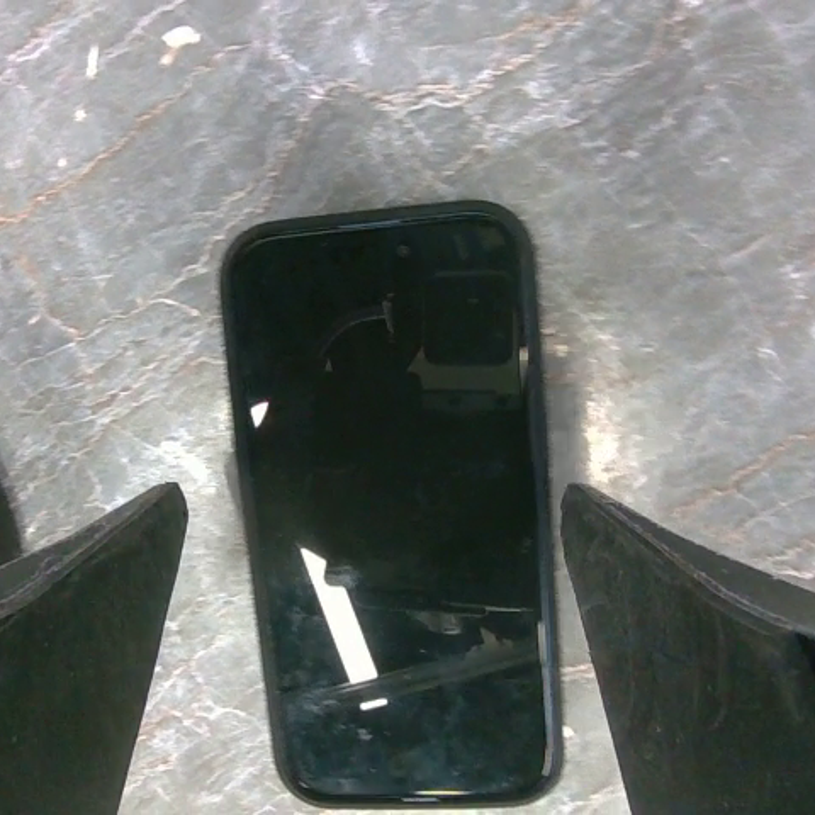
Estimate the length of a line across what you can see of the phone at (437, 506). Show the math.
Actual size ≈ 7.4 cm
Edges: (246, 522), (547, 497)
Apparent size = √((547 − 246)² + (522 − 497)²) = 302 px
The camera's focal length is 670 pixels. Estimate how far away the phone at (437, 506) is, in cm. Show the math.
Depth = focal length × actual size ÷ apparent size = 670 × 7.4 ÷ 302 = 16.4 cm
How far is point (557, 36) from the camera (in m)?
0.154
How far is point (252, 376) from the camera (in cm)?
16.0
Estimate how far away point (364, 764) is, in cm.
17.1
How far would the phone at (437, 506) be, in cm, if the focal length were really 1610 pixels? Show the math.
Depth = focal length × actual size ÷ apparent size = 1610 × 7.4 ÷ 302 = 39.5 cm
